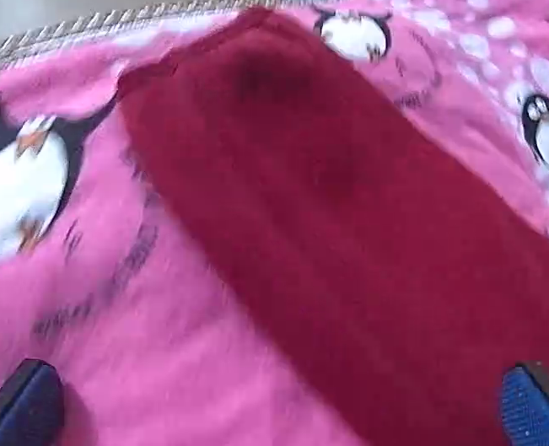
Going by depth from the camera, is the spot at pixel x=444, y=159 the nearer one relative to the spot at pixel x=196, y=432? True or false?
false
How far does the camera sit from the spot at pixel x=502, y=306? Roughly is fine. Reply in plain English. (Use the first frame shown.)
The range from the camera to the spot at pixel x=502, y=306 is 14cm.
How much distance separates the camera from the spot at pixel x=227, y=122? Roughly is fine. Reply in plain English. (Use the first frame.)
The camera is separated from the spot at pixel x=227, y=122 by 14cm.
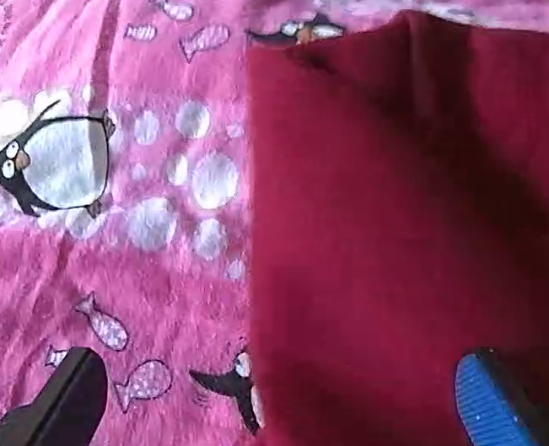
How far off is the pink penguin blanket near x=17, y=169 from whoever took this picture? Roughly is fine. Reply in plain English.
The camera sees the pink penguin blanket near x=17, y=169 at a depth of 19cm.
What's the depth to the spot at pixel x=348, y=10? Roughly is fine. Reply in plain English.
The spot at pixel x=348, y=10 appears at a camera distance of 23cm.
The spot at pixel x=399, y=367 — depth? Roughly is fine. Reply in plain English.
The spot at pixel x=399, y=367 appears at a camera distance of 14cm.
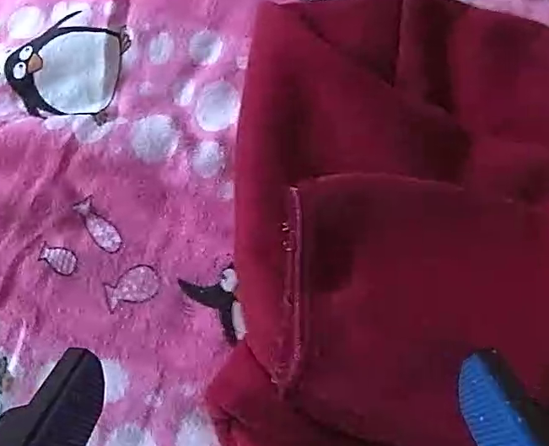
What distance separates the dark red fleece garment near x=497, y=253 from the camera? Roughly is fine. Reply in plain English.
From the lens, the dark red fleece garment near x=497, y=253 is about 17cm away.
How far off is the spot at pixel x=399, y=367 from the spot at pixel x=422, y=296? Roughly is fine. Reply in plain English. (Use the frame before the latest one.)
The Euclidean distance from the spot at pixel x=422, y=296 to the spot at pixel x=399, y=367 measures 2cm.
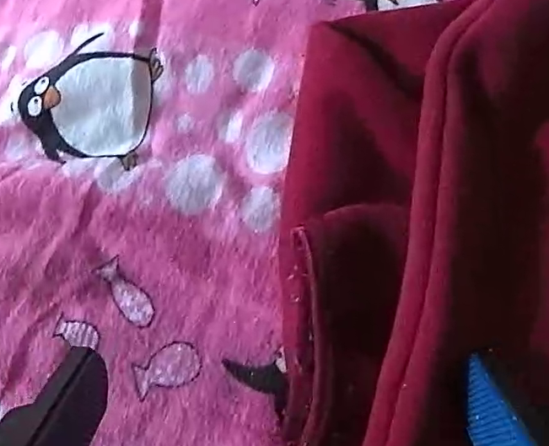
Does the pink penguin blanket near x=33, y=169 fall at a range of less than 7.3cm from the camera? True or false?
false
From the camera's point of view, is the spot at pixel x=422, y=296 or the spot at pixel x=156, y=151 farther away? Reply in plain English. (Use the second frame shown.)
Depth comparison of the spot at pixel x=156, y=151 and the spot at pixel x=422, y=296: the farther is the spot at pixel x=156, y=151.
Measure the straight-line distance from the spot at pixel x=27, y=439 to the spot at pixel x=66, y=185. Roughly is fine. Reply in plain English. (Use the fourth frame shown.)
The segment joining the spot at pixel x=27, y=439 and the spot at pixel x=66, y=185 has a length of 10cm.
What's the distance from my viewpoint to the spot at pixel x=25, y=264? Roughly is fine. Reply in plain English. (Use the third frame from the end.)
The distance between the lens and the spot at pixel x=25, y=264 is 17cm.
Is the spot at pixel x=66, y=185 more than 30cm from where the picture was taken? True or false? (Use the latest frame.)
false
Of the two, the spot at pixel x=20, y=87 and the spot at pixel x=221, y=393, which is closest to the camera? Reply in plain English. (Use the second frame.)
Depth-wise, of the spot at pixel x=20, y=87 and the spot at pixel x=221, y=393, the nearer is the spot at pixel x=221, y=393.
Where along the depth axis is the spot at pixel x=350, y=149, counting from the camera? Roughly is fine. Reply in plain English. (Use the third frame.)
The estimated depth of the spot at pixel x=350, y=149 from the camera is 18cm.
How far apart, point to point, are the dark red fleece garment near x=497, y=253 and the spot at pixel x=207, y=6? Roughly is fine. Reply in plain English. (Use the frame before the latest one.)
The actual distance between the dark red fleece garment near x=497, y=253 and the spot at pixel x=207, y=6 is close to 15cm.
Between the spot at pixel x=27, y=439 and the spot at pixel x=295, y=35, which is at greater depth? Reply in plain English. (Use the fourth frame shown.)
Measured from the camera, the farther of the spot at pixel x=27, y=439 and the spot at pixel x=295, y=35 is the spot at pixel x=295, y=35.
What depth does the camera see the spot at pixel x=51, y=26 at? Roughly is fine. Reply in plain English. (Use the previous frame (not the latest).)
Measured from the camera, the spot at pixel x=51, y=26 is 19cm away.
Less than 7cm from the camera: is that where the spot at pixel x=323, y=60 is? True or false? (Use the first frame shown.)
false
